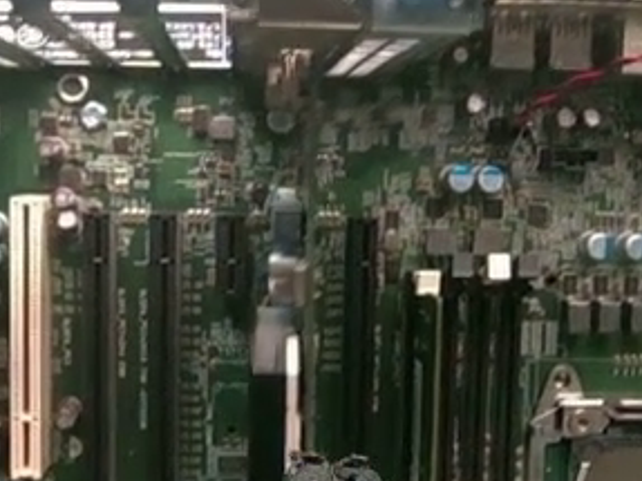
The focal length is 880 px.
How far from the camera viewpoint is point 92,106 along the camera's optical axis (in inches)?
10.61

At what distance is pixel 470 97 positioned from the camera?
0.884 feet

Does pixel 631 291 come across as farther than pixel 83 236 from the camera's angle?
Yes

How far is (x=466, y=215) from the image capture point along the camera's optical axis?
0.284 meters

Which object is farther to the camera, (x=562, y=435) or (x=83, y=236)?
(x=562, y=435)

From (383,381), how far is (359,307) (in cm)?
2.6

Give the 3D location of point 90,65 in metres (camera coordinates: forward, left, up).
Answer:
(0.269, 0.071, 0.054)

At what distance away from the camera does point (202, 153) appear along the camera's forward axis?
0.903ft

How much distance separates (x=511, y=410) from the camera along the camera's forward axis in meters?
0.288

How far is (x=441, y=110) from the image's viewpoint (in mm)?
280

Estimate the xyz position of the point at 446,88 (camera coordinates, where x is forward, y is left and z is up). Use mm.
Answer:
(279, -39, 48)

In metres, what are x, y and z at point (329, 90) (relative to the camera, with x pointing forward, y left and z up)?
(0.277, -0.003, 0.047)

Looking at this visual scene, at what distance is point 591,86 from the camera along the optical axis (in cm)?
27.8

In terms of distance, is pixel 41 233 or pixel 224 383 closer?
pixel 41 233

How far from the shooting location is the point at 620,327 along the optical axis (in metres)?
0.289

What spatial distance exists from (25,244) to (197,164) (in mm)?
58

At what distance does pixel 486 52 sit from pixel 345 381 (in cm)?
11.2

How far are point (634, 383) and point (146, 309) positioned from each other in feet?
0.527

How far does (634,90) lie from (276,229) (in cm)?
13.6

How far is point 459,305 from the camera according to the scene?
28.0cm
